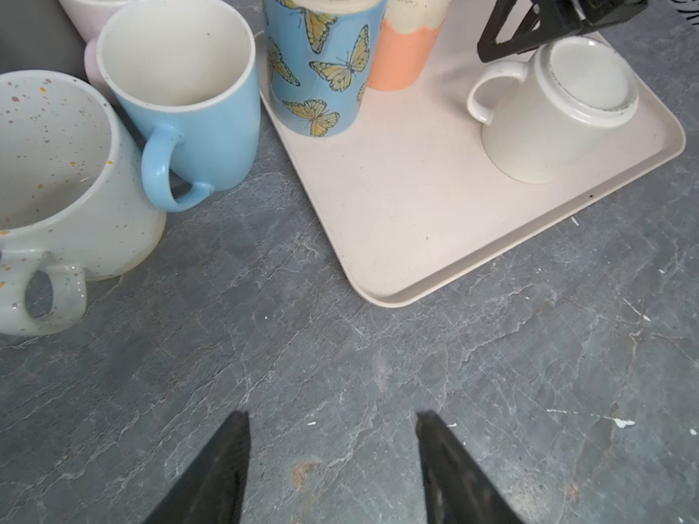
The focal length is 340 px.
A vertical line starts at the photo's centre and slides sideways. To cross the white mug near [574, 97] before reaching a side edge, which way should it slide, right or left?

Right.

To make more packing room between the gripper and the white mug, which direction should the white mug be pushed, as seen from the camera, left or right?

Right.

